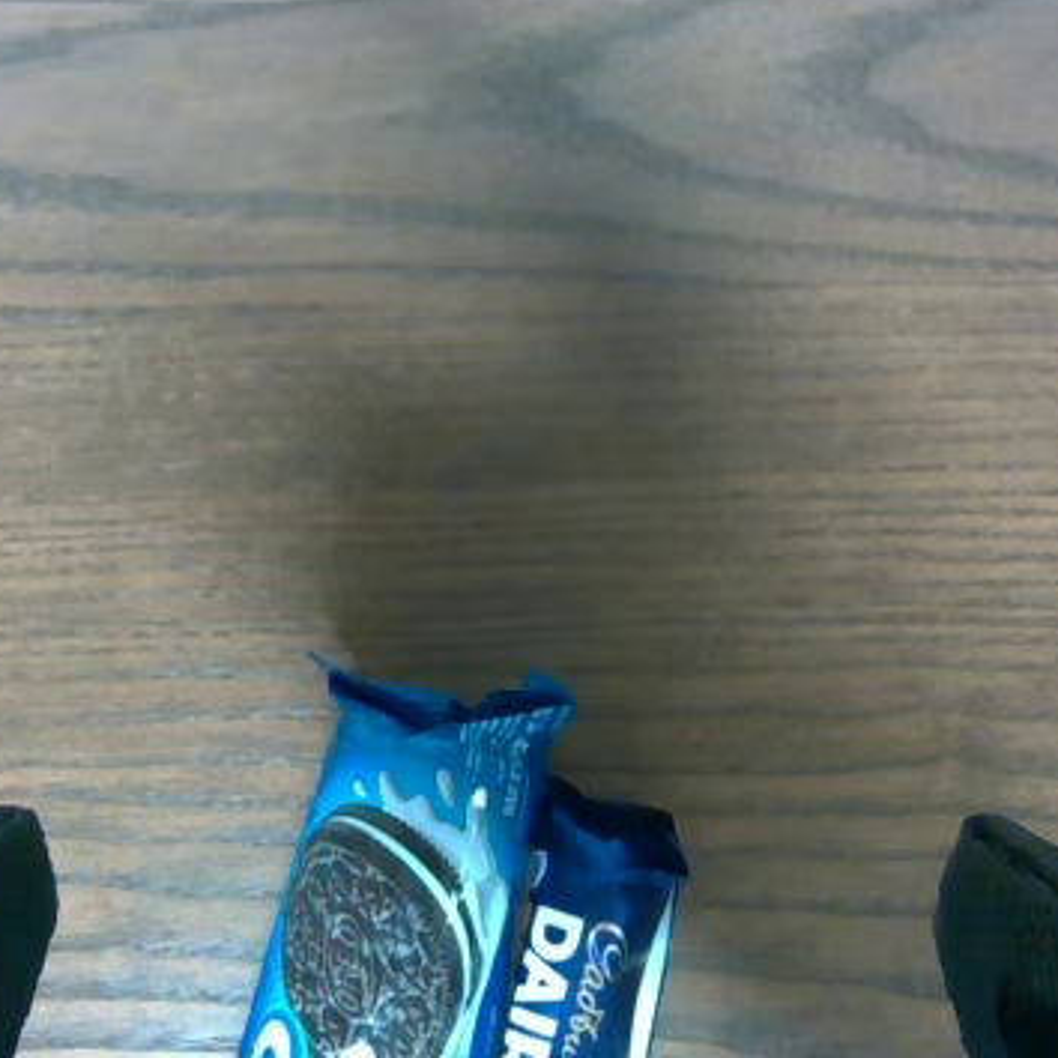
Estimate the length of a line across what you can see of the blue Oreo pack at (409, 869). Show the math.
Real span ~ 4.2 cm
Edge pixels: (301, 846), (520, 894)
Apparent span = sqrt((520 - 301)**2 + (894 - 846)**2) = 224 px
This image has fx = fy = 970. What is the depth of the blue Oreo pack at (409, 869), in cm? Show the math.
Distance from the camera = focal length * real span / apparent span = 970 * 4.2 / 224 = 18.2 cm
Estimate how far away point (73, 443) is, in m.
0.239
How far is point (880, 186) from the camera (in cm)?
25.8
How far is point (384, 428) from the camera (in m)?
0.240
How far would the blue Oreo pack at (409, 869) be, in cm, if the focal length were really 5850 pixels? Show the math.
Distance from the camera = focal length * real span / apparent span = 5850 * 4.2 / 224 = 109.7 cm
